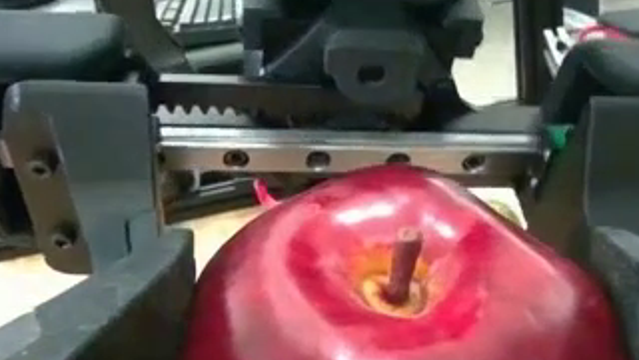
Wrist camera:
sensor-to-point at (86, 131) distance = 12.6 cm
further back: the point at (302, 285) or the point at (558, 99) = the point at (558, 99)
the point at (418, 257) camera distance = 9.6 cm
closer one (the point at (166, 157), the point at (308, 221)) = the point at (308, 221)
estimated depth of the point at (242, 307) = 9.0 cm
